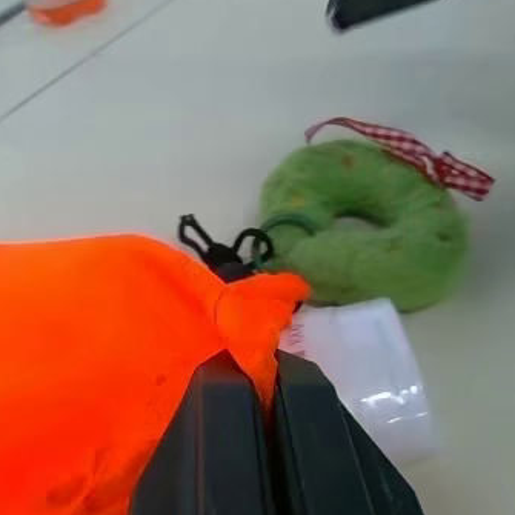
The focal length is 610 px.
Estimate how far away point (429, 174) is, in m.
0.193
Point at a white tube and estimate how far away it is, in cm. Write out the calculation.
Position in the image: (366, 380)
Endpoints: (319, 308), (432, 424)
Apparent size = √((432 - 319)² + (424 - 308)²) = 162 px
Actual size ≈ 3.4 cm
Depth = focal length · actual size / apparent size = 610 · 3.4 / 162 = 12.8 cm
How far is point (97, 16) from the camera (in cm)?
42.9
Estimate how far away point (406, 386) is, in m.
0.125
